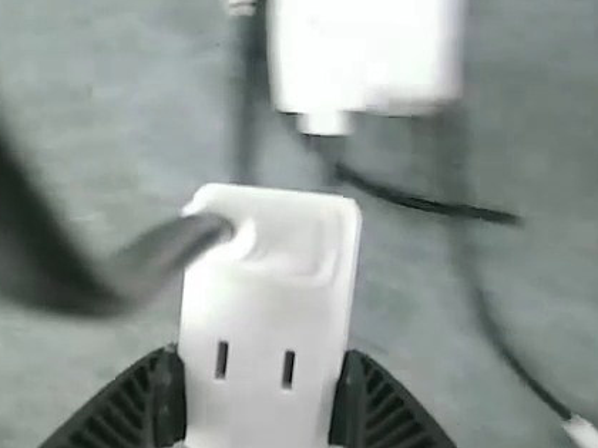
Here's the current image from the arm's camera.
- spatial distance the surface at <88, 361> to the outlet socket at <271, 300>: 0.147m
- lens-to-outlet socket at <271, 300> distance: 0.120m
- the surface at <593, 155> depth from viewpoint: 0.237m
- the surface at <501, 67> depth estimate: 0.235m
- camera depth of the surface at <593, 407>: 0.244m
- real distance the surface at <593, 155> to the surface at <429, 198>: 0.059m
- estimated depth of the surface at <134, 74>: 0.233m
